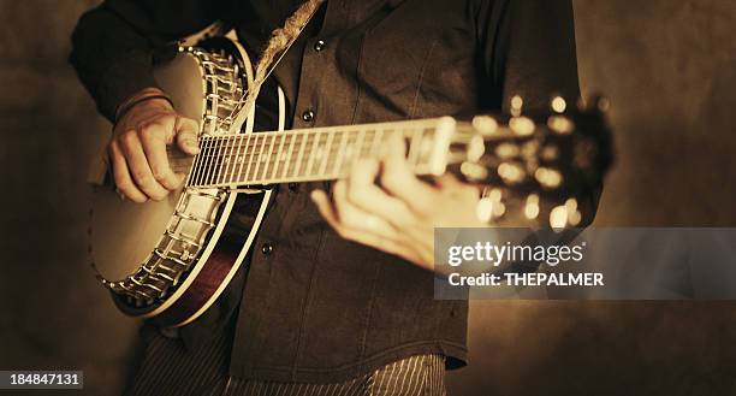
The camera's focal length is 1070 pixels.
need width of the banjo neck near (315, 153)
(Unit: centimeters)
5
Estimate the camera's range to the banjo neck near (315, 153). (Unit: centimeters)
100
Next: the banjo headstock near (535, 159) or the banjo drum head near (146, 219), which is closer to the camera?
banjo headstock
